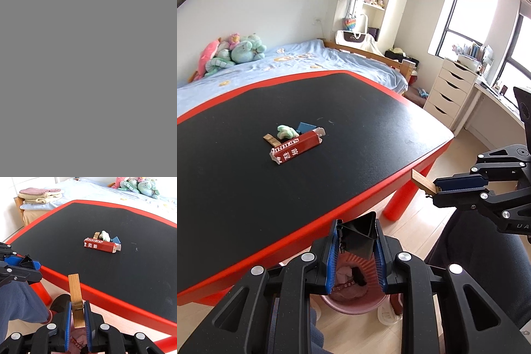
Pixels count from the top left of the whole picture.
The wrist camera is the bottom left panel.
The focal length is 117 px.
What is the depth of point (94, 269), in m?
0.244
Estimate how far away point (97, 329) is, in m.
0.078
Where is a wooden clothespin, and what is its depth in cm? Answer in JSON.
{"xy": [76, 297], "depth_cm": 12.3}
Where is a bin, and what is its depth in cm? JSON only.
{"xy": [76, 348], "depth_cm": 51.4}
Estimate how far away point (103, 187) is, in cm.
108.1
